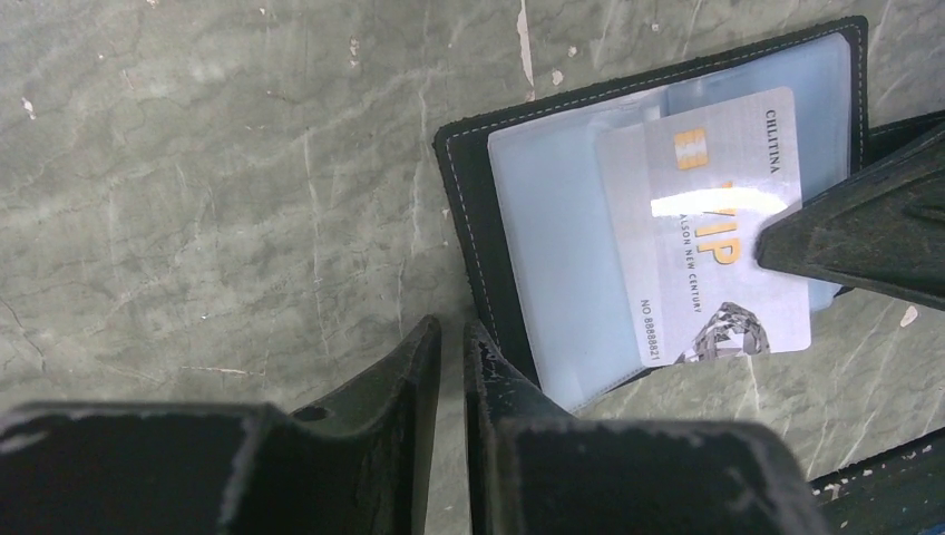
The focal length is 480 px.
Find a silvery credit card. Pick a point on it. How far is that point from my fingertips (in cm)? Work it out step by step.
Where the fingertips would meet: pixel (451, 327), depth ≈ 14.9 cm
Silvery credit card: pixel (700, 173), depth ≈ 14.8 cm
Ahead = object depth − fingertip depth = 14.8 − 14.9 = -0.1 cm
Right of the fingertips ≈ 7.7 cm
Down from the fingertips ≈ -4.7 cm
Straight-line distance = √(ahead² + right² + down²) = √((-0.1)² + 7.7² + (-4.7)²) = 9.0 cm
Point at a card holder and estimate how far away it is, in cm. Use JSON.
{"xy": [671, 89], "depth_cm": 14.7}
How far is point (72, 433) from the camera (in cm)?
3.3
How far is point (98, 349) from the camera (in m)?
0.128
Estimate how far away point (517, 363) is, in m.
0.156
